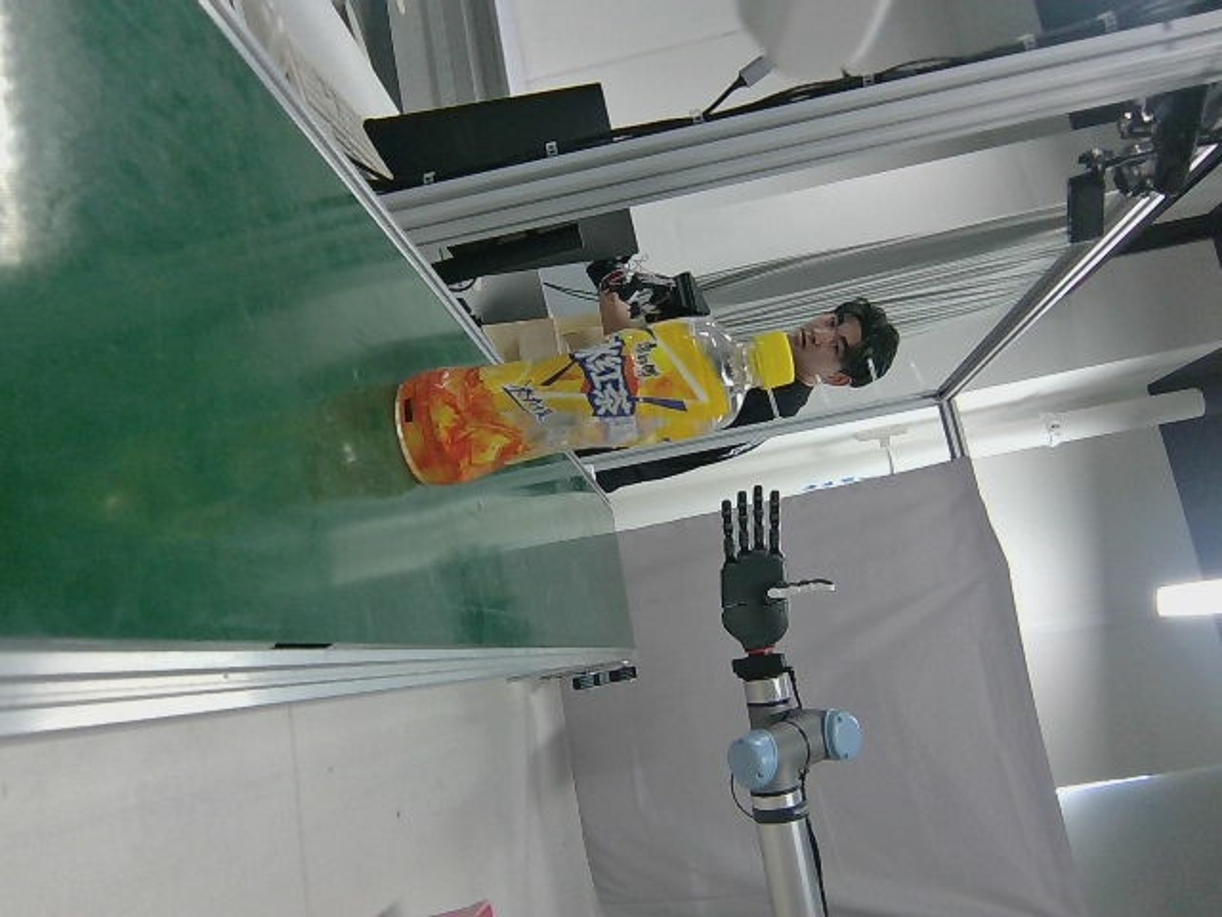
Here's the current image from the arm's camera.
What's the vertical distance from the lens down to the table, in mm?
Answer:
149 millimetres
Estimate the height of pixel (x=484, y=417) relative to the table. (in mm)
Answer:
48 millimetres
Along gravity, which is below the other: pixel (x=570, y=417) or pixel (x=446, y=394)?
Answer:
pixel (x=446, y=394)
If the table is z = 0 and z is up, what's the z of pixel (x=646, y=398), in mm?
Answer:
137 millimetres
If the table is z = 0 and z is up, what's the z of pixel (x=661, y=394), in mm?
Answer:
145 millimetres
